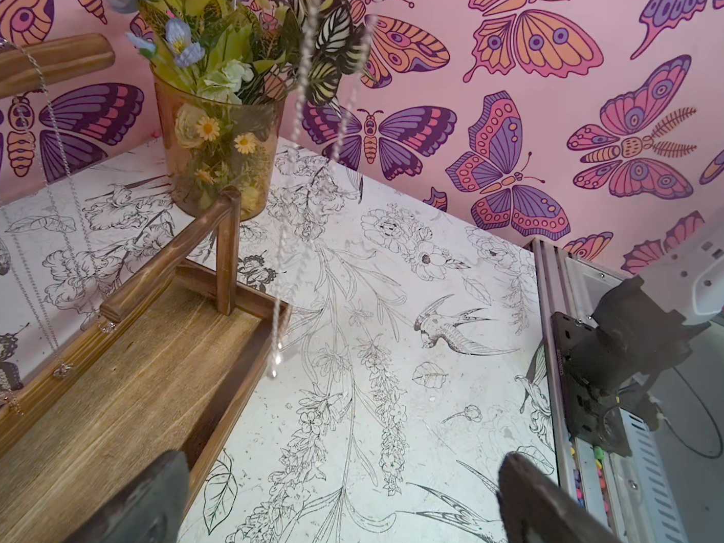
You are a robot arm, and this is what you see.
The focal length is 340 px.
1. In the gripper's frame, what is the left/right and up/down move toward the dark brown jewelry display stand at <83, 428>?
Go 21.7 cm left and 14.6 cm down.
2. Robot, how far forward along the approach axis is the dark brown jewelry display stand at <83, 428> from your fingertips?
13.9 cm along the approach axis.
